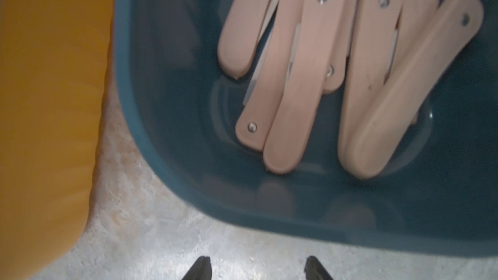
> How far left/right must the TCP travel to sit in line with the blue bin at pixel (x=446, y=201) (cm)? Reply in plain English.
Roughly 8.0cm right.
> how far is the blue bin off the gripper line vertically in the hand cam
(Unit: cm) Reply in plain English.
You need 3.7cm up.
